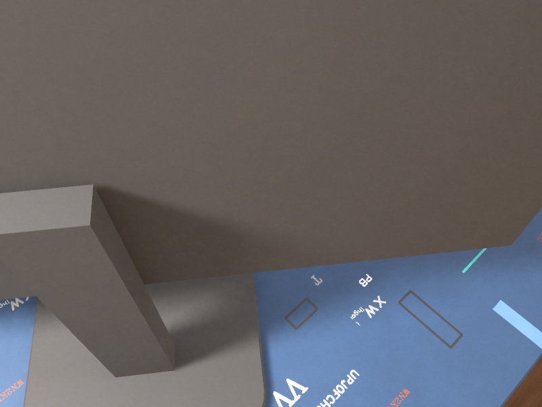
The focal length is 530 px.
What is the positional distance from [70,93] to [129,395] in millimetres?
341

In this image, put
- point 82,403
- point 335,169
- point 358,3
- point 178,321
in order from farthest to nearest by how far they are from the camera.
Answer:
point 178,321 → point 82,403 → point 335,169 → point 358,3

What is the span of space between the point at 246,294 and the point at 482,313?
23.7 cm

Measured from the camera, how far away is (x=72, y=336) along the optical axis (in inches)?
20.12

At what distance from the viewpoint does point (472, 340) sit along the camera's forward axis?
0.518 m

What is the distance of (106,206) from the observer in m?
0.300

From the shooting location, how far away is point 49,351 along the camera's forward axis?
0.504 meters

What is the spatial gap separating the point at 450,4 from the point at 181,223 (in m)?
0.194

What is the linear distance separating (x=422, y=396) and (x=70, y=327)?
1.042 feet

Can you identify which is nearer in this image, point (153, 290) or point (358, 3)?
point (358, 3)

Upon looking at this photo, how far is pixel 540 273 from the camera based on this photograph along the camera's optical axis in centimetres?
55.5

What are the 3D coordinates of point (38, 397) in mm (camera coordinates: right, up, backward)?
(-212, -176, -481)

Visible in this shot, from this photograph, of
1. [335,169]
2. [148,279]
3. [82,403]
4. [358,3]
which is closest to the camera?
[358,3]

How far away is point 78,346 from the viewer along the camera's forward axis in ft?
1.660

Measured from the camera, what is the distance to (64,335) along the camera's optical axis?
1.679 ft

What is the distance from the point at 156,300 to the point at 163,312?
0.049 feet

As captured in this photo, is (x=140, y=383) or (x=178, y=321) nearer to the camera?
(x=140, y=383)

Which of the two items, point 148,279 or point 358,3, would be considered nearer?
point 358,3

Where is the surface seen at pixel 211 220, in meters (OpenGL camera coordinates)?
(-0.037, -0.011, -0.326)

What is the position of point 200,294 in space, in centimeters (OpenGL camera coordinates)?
(-7.2, -9.1, -53.4)

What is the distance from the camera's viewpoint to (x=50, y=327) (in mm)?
516

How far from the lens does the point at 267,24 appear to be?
0.207m

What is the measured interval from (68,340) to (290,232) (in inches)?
11.23
